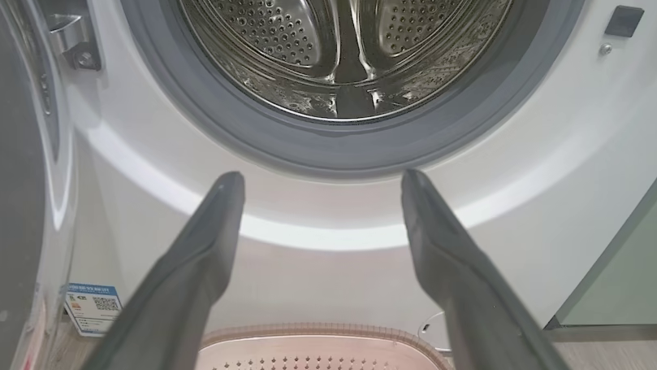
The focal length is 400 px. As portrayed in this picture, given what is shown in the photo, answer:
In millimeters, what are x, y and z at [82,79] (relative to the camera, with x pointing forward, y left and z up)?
(314, 198, 85)

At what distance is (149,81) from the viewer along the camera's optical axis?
1.043ft

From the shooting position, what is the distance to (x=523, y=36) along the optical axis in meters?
0.301

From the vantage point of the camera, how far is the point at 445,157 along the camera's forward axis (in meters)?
0.371

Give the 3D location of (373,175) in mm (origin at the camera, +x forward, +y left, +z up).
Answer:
(380, -43, 10)

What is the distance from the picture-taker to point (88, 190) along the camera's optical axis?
367 millimetres

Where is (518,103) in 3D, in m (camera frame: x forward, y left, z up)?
(0.333, -0.163, 0.070)

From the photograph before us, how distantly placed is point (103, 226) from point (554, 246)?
46.4 centimetres

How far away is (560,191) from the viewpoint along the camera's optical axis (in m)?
0.367

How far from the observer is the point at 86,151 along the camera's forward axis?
34.0 cm

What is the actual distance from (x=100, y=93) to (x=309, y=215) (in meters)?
0.218

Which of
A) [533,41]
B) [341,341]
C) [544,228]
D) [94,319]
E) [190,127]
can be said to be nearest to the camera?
[533,41]

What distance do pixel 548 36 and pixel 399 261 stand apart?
25.6 cm

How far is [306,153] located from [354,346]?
23.2 cm

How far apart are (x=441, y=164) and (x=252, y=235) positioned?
0.654ft

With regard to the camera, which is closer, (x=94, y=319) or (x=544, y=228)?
(x=544, y=228)

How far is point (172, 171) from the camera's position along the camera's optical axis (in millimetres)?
373

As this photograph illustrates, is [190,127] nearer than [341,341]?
Yes

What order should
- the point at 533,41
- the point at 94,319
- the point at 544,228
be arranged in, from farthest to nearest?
the point at 94,319 → the point at 544,228 → the point at 533,41

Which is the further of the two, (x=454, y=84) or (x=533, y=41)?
(x=454, y=84)

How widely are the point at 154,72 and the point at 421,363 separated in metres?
0.389

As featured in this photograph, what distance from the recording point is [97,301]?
48.2 centimetres

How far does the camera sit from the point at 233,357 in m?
0.445
